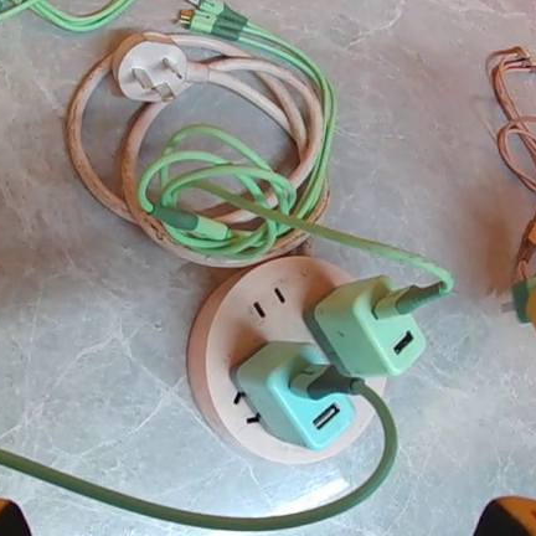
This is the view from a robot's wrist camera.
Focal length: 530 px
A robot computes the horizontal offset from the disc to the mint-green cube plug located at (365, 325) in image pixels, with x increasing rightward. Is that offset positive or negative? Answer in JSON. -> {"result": "positive"}
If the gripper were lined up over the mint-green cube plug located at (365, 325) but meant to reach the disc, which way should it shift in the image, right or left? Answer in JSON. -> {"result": "left"}
